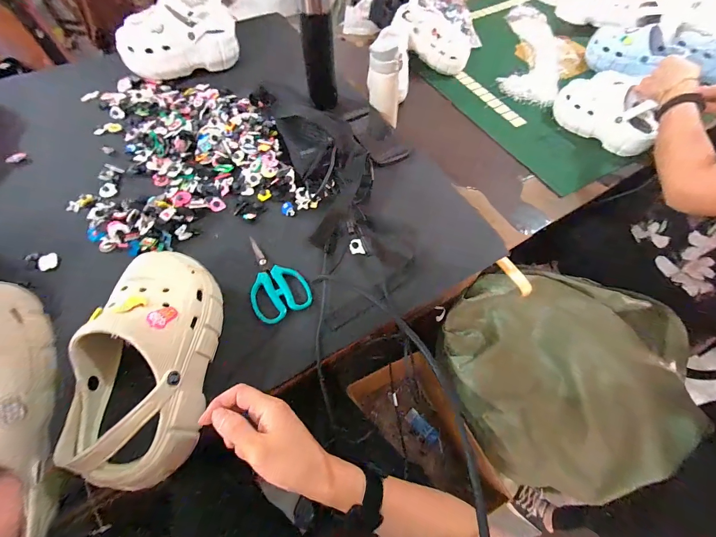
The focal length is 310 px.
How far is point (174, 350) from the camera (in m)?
0.307
